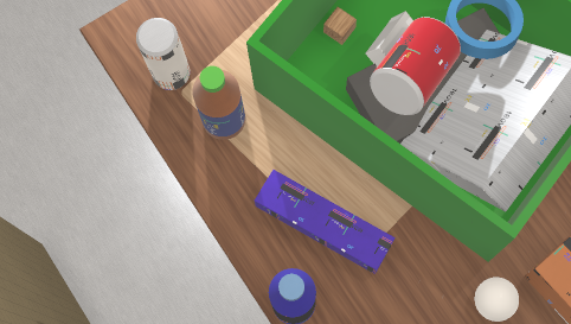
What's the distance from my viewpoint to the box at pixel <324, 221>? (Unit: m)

1.24

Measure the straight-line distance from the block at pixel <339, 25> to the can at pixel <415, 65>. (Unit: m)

0.22

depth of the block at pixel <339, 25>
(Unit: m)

1.31

